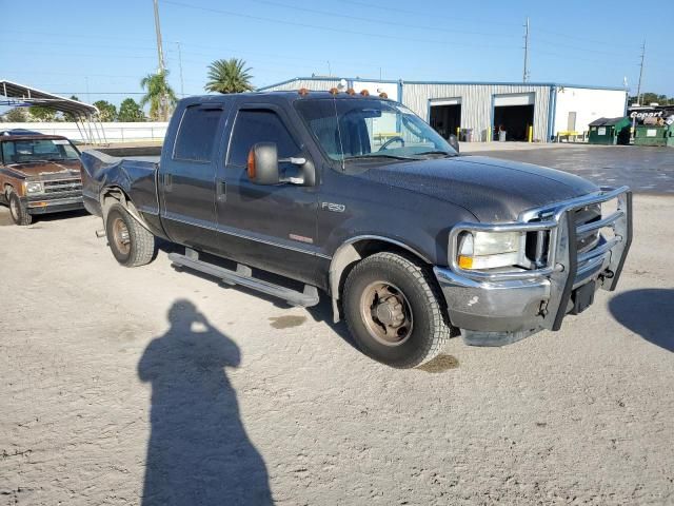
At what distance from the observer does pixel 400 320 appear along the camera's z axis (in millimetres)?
3904

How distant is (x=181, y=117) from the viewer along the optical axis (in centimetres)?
566

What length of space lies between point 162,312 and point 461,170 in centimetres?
318

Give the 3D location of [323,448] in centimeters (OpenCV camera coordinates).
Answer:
(-8, 112, 305)

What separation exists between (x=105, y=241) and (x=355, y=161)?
19.4ft

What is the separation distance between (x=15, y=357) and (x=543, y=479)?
3.97 metres

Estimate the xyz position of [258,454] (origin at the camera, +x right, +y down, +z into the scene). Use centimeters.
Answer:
(-44, 113, 299)

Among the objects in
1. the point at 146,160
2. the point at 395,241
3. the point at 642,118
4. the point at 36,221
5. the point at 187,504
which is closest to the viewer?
the point at 187,504

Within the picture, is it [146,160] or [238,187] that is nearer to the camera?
[238,187]

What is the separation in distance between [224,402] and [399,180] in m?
1.94

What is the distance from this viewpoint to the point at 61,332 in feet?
15.7

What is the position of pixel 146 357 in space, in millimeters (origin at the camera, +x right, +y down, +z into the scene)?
(-1515, 835, 4250)

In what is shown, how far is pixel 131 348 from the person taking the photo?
14.6ft

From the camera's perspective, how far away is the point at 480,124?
47.2 meters

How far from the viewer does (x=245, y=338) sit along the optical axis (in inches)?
181

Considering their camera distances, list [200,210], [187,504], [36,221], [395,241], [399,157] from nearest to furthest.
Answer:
1. [187,504]
2. [395,241]
3. [399,157]
4. [200,210]
5. [36,221]

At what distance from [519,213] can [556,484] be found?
1556 mm

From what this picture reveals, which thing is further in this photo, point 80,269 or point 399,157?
point 80,269

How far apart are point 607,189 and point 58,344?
4706 mm

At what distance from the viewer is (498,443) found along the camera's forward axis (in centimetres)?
306

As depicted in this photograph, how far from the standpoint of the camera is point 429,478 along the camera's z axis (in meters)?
2.78

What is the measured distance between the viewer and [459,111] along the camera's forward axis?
1988 inches

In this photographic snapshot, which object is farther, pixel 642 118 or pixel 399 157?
pixel 642 118
